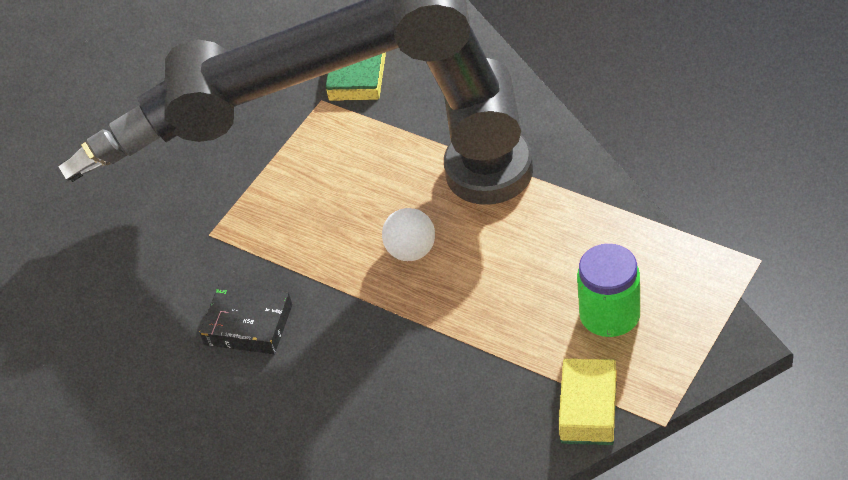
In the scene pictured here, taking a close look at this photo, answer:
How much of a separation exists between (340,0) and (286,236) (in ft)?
1.475

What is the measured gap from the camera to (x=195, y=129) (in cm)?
201.3

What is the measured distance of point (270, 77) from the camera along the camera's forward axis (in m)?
1.948

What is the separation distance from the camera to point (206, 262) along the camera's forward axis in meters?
2.061

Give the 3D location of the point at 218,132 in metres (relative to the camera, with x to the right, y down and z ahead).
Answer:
(-0.259, -0.135, 2.021)

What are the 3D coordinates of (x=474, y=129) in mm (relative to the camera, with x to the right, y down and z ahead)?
(62, -135, 1968)

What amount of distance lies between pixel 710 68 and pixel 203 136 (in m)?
1.447

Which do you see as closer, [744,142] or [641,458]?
[641,458]

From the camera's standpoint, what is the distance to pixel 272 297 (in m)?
1.977

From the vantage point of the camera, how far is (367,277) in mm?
2013

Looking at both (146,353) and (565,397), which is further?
(146,353)

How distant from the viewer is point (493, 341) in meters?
1.928

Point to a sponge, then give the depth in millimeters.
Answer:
[588,401], 1813 millimeters

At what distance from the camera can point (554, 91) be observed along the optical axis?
318.8 centimetres

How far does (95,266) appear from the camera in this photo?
207.8 cm

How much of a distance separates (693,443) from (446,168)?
2.695ft

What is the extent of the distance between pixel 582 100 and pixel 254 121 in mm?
1101

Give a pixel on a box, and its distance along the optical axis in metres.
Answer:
[246, 319], 1.959 metres

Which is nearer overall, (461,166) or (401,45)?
(401,45)
